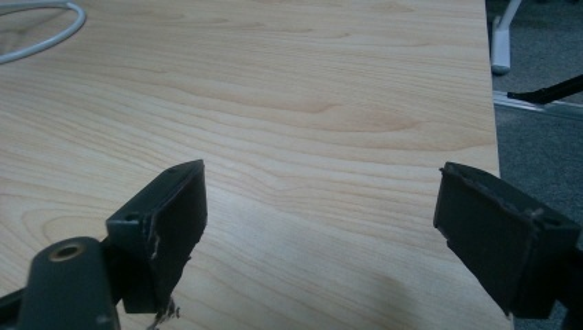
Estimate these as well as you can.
Give me the difference in range between pixel (534, 18) and pixel (17, 234), the first being farther. No need to be exact.
Answer: 55 inches.
between pixel (304, 110) and pixel (162, 193) which is further from camera
Answer: Pixel (304, 110).
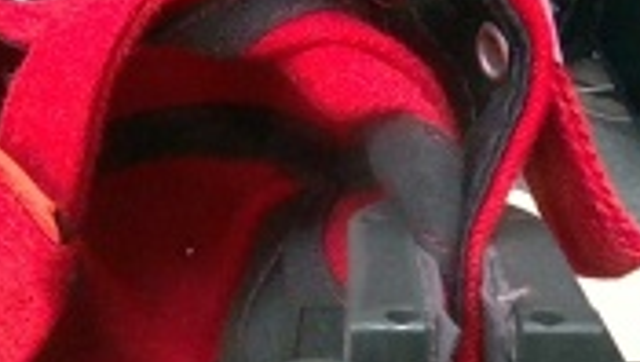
Give me the difference in range between pixel (228, 217) and pixel (444, 107), the first being farther. No need to be exact.
Answer: 1 inch.
between pixel (166, 316) and pixel (462, 199) which is further from camera
Answer: Pixel (166, 316).
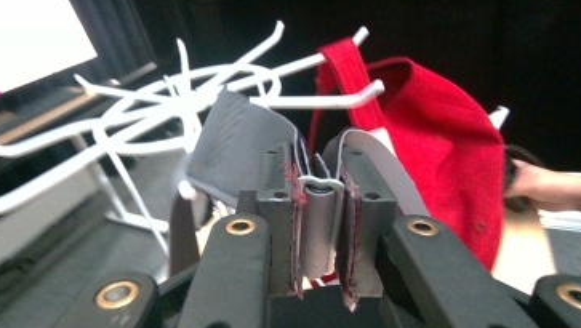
Give me the difference in range between pixel (52, 151) and pixel (343, 13), the first being farther. No need to be exact.
Answer: 26 inches.
between pixel (490, 50) and pixel (413, 296) which is further from camera
Answer: Pixel (490, 50).
